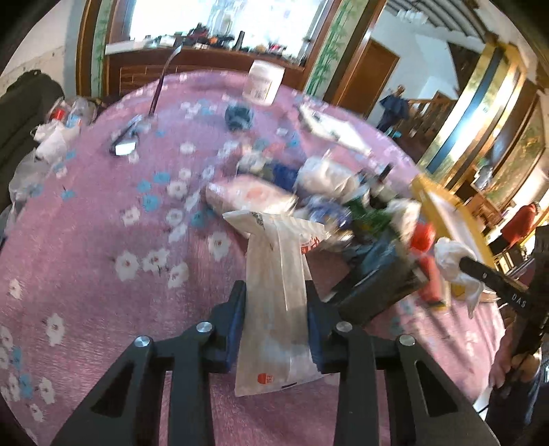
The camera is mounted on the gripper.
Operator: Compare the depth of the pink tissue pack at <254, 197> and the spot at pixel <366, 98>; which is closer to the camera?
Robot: the pink tissue pack at <254, 197>
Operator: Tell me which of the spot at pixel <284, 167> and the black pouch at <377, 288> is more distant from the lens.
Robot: the spot at pixel <284, 167>
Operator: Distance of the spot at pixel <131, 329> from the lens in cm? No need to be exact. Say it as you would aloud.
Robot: eleven centimetres
